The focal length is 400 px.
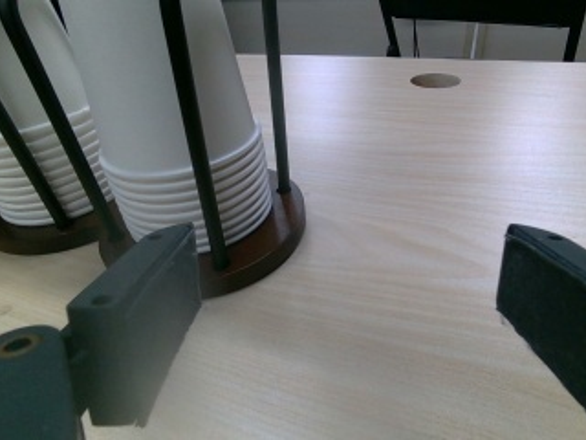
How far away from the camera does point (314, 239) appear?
8.20 inches

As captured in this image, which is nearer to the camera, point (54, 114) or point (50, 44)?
point (54, 114)

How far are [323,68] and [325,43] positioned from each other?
3.899 feet

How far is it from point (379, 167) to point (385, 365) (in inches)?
5.89

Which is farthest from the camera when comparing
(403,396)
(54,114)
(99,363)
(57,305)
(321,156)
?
(321,156)

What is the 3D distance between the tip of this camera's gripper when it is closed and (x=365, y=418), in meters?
0.063

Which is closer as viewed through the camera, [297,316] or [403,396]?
[403,396]

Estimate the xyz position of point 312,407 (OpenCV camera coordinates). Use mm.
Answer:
(7, 64, 135)

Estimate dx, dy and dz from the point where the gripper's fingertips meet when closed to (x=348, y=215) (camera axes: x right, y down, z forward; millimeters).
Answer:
(17, -9, 110)

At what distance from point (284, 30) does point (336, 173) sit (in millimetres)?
1501

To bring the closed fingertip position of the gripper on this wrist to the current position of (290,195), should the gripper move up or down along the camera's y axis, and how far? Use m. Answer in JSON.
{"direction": "up", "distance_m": 0.020}

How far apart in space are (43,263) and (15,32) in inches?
4.59

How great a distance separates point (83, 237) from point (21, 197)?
36mm

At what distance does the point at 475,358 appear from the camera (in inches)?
5.60

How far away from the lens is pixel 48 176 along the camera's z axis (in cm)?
21.1

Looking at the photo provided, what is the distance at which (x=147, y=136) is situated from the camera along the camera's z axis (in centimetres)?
15.8

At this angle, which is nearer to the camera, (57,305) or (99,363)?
(99,363)

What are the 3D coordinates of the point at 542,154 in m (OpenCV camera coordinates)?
(0.167, -0.043, 0.255)

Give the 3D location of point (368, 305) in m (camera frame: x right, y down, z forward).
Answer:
(0.033, 0.036, 0.169)

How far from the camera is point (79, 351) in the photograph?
0.067m

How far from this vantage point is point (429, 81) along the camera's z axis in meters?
0.396

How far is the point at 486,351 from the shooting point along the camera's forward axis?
145 mm

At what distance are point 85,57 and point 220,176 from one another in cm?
6.6

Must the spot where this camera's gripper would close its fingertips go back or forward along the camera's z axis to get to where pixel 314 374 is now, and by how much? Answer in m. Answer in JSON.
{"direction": "forward", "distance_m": 0.033}

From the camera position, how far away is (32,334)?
2.47 inches

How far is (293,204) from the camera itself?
216 mm

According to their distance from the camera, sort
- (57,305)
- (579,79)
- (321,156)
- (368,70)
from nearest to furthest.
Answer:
(57,305) → (321,156) → (579,79) → (368,70)
